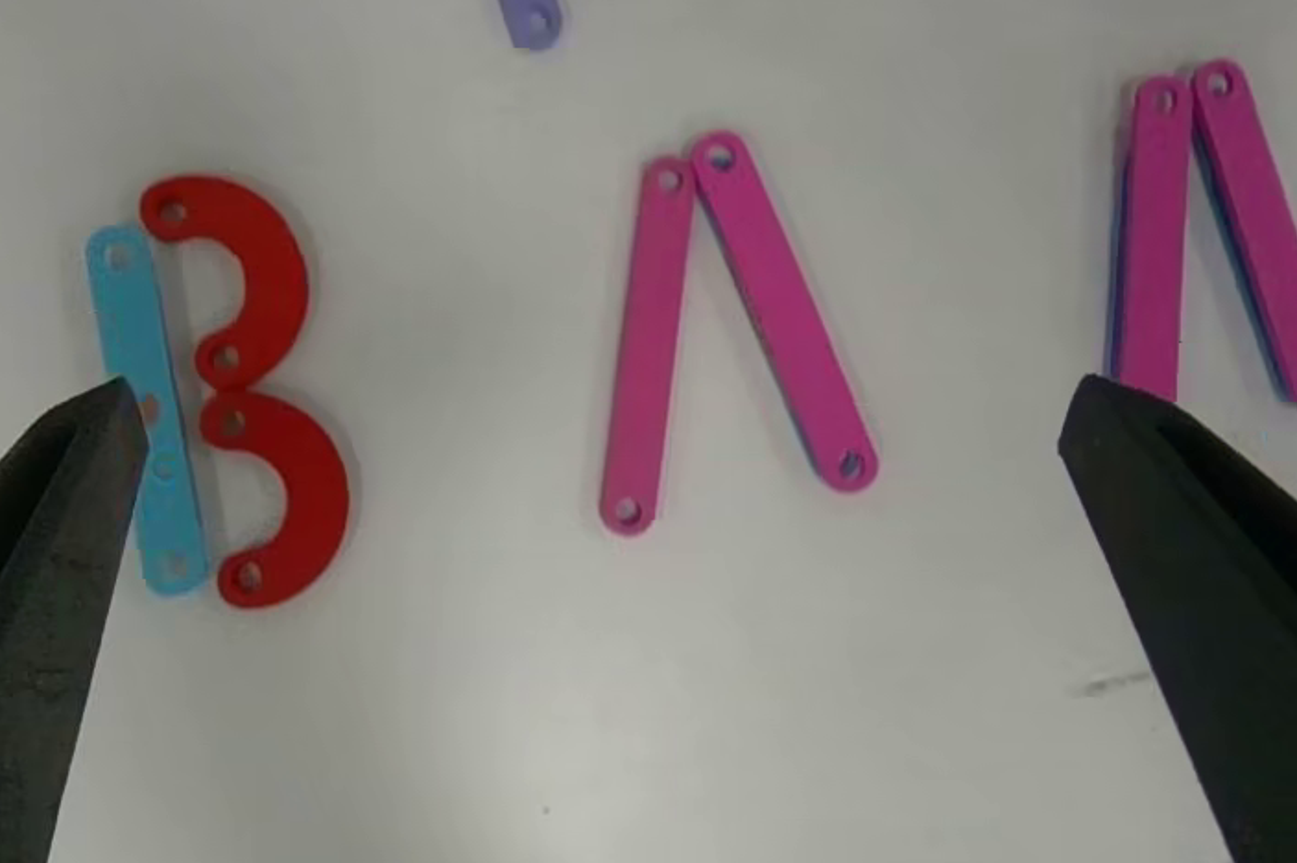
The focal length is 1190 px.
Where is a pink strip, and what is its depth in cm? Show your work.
Location: (755, 242)
Endpoints: (711, 136), (856, 489)
Size in pixels = √((856 - 711)² + (489 - 136)²) = 382 px
Real size ≈ 13.1 cm
Distance from the camera = focal length × real size / size in pixels = 1190 × 13.1 / 382 = 40.8 cm
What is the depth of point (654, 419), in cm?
39.8
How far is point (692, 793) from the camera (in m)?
0.403
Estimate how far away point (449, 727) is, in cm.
39.7
